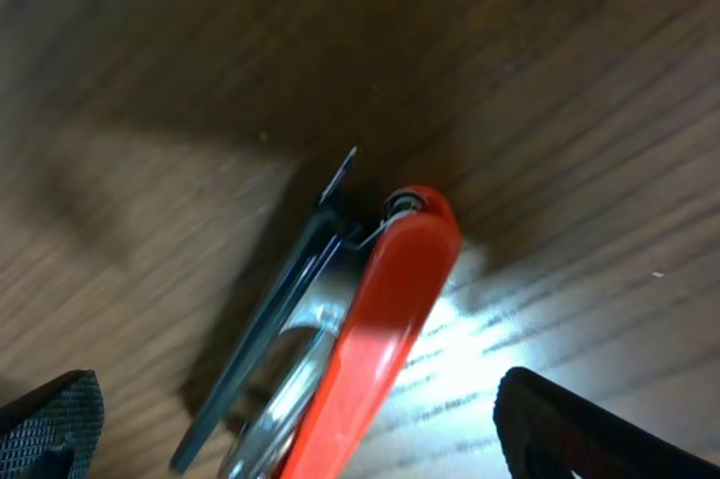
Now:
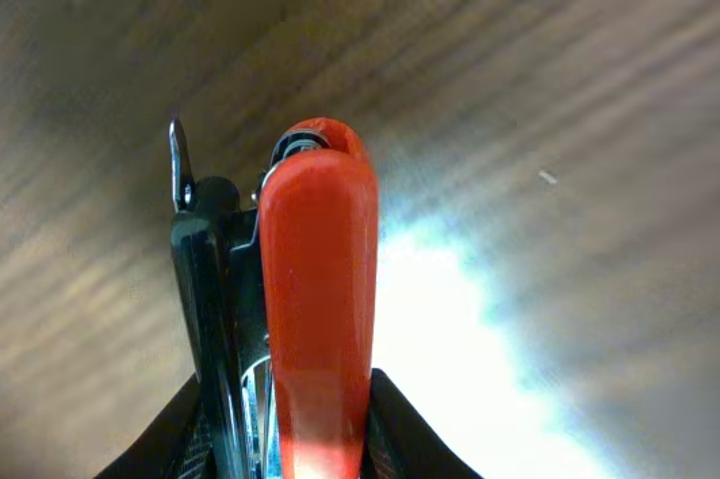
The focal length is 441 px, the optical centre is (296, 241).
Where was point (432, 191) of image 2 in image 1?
[548, 286]
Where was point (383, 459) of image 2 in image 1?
on the gripper
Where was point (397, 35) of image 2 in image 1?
[519, 160]
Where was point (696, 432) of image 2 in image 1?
out of view
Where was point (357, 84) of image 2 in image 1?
[483, 199]
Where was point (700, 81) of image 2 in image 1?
out of view
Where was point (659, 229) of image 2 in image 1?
out of view
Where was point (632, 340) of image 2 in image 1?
out of view
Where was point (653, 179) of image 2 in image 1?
out of view
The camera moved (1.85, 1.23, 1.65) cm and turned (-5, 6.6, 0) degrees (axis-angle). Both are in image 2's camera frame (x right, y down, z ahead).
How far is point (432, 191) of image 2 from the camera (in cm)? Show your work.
Same point in image 1: (548, 286)
Lens distortion: small
With the camera's turn undone = (548, 286) rotated by (5, -6.6, 0) degrees = (483, 246)
Disparity in y = 246 − 191 = 55 px
Pixels from centre = 246 − 241 = 5 px
Depth = (focal length × move down − pixels from centre × move ahead) / disparity = (441 × 1.23 − 5 × 1.65) / 55 = (542.43 − 8.25) / 55 = 534.18 / 55 = 9.7 cm
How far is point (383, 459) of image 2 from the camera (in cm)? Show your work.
Same point in image 1: it moves with the camera, so can't triangulate
Depth ≈ 6.3 cm
